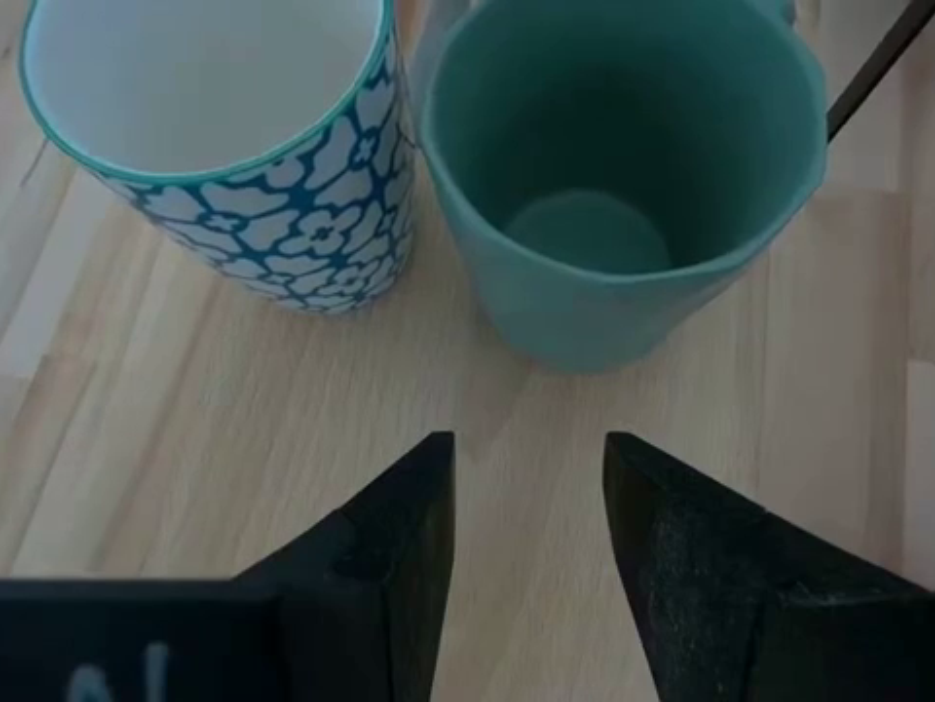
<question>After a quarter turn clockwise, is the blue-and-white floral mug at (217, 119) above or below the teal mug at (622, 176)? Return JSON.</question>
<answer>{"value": "above"}</answer>
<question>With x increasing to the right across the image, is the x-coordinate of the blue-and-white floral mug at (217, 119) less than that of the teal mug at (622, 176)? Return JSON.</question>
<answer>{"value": "yes"}</answer>
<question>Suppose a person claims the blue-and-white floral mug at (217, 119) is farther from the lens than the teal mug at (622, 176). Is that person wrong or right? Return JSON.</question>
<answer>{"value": "wrong"}</answer>
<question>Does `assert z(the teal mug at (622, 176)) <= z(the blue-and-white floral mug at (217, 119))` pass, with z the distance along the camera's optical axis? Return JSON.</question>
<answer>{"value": "no"}</answer>
